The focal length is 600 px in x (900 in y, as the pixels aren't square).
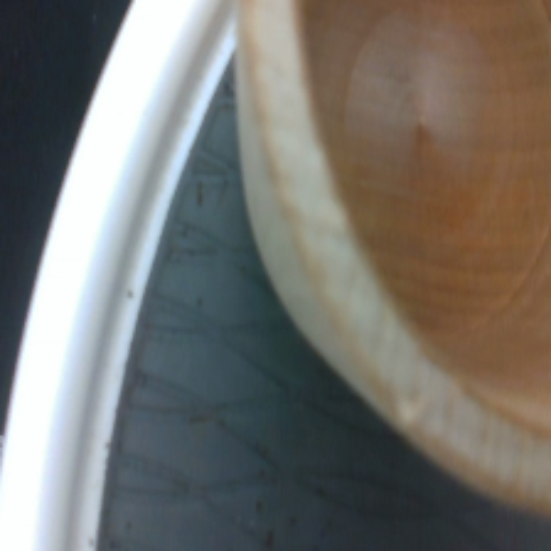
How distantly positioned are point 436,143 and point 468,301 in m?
0.018

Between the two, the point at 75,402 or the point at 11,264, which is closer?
the point at 75,402

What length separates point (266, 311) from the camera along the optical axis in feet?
0.378

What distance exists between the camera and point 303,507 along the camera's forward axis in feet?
0.377

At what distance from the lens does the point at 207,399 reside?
114 millimetres

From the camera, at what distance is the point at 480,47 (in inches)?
3.93

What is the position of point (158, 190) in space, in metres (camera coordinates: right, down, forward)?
(-0.023, -0.011, 0.112)

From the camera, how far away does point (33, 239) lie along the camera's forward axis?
29.2 centimetres

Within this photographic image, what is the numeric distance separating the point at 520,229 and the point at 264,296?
4.6 cm

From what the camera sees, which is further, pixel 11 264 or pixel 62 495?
pixel 11 264

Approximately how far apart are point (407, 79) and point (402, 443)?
0.046 meters

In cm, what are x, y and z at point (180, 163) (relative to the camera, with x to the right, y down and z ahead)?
(-1.9, -1.4, 11.3)

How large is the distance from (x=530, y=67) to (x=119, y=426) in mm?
83

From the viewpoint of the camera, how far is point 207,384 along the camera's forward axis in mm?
114

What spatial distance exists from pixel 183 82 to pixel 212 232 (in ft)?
0.063

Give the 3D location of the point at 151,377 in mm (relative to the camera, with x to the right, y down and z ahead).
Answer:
(-25, 13, 114)

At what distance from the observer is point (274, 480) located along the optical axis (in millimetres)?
115

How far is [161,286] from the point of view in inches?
4.48

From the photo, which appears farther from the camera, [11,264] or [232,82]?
[11,264]

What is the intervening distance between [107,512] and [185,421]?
0.018 meters

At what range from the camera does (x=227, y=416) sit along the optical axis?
0.115 meters
